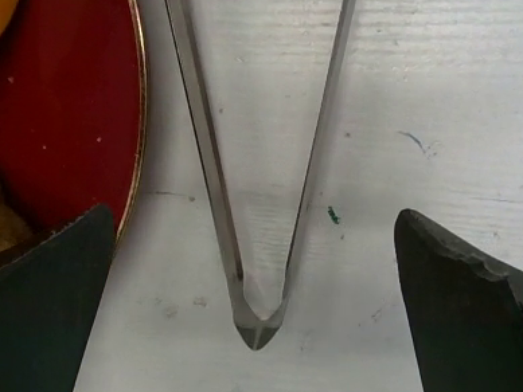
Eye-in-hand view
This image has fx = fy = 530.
Operator: Left/right offset of the plate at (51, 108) with respect to the end effector in inches? Positive means left.
Robot: 3.6
Operator: If we only count the gripper's forward direction, how far is the plate from the fingertips in inches?
Robot: 3.2
